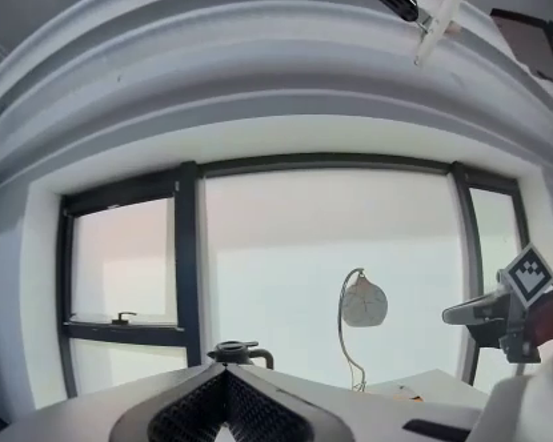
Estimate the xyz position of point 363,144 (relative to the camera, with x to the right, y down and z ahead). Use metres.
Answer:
(0.453, -0.401, 1.064)

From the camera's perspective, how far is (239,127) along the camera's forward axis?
0.828m

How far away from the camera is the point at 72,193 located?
2.959ft

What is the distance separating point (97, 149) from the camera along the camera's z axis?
718mm

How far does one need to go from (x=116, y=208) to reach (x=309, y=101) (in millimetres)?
1144

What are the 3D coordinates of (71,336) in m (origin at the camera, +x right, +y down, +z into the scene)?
(-1.197, 0.643, 0.660)

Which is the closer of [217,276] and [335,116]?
[335,116]

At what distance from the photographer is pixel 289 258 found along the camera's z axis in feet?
3.301

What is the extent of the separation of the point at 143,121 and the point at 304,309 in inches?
46.45

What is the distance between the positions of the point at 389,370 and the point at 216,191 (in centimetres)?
138.1

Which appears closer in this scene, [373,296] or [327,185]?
[373,296]

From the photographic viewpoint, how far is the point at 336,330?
0.931m

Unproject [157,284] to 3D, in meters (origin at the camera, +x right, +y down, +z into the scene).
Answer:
(-0.600, 0.312, 0.871)

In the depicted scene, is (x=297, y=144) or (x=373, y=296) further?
(x=297, y=144)

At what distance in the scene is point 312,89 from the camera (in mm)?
890

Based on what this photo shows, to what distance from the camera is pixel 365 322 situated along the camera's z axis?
483 millimetres

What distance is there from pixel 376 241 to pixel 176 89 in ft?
4.024

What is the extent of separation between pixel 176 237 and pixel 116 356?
2.625 ft

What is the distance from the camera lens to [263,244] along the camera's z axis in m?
1.013

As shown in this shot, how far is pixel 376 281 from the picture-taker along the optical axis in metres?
1.022

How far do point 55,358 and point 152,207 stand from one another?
115.3cm
